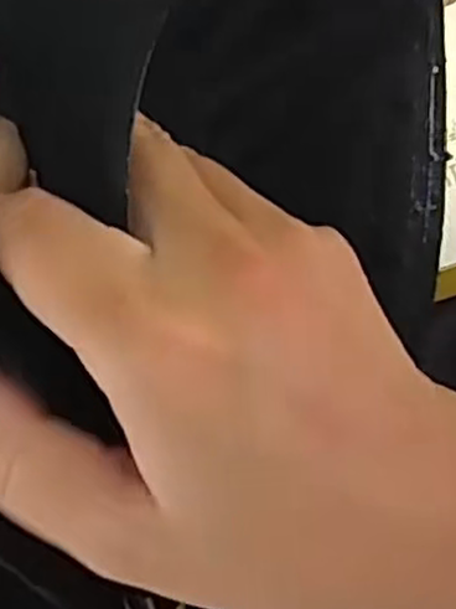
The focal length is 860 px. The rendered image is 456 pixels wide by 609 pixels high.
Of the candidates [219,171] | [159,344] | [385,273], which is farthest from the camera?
[385,273]

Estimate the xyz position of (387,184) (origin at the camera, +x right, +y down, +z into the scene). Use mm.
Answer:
(52, -39, 272)

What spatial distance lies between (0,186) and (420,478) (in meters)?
0.129

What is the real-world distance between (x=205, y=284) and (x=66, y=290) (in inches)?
1.03

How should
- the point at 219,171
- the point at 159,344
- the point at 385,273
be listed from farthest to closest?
the point at 385,273
the point at 219,171
the point at 159,344

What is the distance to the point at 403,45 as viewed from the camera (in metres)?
0.268

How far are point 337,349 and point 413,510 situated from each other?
3.6 cm

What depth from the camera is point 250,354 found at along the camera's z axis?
16.6 centimetres

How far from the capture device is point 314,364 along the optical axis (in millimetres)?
176

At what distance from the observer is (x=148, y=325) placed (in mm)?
164

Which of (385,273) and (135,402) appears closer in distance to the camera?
(135,402)

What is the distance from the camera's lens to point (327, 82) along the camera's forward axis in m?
0.271

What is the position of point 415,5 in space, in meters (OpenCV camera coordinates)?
(0.061, -0.097, 0.267)

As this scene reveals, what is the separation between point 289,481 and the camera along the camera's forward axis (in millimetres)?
171

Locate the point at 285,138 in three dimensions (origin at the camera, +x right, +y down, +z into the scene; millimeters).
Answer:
(18, -54, 273)

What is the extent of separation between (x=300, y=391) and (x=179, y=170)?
5.6 cm

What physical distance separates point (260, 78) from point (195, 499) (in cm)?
14.8

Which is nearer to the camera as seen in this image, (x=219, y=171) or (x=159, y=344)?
(x=159, y=344)

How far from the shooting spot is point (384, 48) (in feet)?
0.874

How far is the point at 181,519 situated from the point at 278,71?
0.153m

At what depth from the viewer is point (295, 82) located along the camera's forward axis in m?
0.271

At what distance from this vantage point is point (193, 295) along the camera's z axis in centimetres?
16.7
